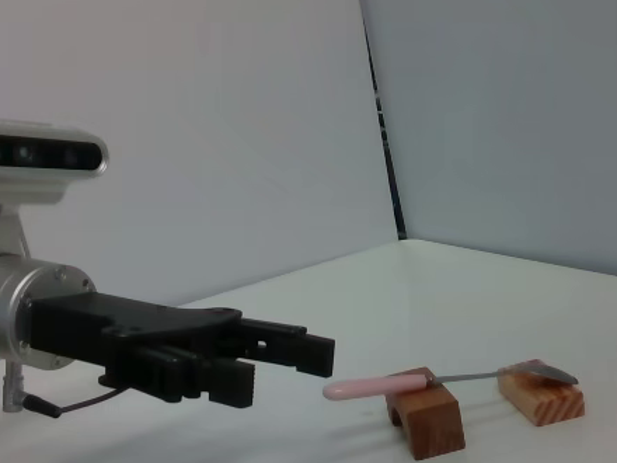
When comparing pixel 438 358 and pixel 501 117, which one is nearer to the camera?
pixel 438 358

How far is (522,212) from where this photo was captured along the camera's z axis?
2.657ft

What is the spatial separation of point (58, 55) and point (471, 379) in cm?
51.6

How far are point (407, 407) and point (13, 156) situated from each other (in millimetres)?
255

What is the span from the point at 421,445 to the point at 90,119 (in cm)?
53.2

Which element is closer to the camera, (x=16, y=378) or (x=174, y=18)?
(x=16, y=378)

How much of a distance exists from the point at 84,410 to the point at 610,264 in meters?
0.447

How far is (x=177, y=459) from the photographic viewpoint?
519mm

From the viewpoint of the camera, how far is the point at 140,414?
60.8 centimetres

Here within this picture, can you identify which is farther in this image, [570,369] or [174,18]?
[174,18]

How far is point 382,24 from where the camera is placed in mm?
936

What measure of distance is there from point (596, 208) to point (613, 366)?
0.738 ft

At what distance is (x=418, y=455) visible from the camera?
1.491 ft

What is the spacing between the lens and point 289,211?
3.099ft

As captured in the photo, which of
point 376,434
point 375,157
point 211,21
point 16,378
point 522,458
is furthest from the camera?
point 375,157

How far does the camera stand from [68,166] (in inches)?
20.11

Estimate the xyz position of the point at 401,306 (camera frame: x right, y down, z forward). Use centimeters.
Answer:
(8.2, 6.6, 74.2)

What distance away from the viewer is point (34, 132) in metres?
0.491

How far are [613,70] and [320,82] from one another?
36.0 cm

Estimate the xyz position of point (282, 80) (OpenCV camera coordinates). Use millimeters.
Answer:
(-27, -162, 924)

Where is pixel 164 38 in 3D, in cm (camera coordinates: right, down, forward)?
(-14.2, -19.2, 87.1)

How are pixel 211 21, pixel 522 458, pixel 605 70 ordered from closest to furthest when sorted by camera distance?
pixel 522 458, pixel 605 70, pixel 211 21

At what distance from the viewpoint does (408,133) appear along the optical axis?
0.950 m
